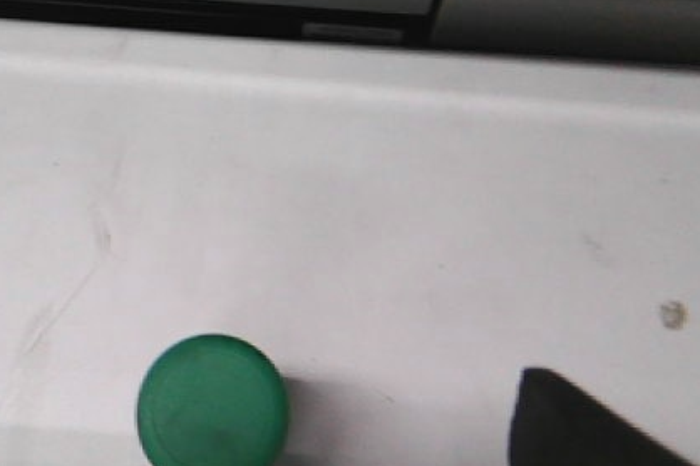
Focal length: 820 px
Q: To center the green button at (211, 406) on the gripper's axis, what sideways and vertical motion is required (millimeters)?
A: Move the gripper 11mm to the left and 44mm down.
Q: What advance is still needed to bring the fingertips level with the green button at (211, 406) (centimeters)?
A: It's 7.5cm.
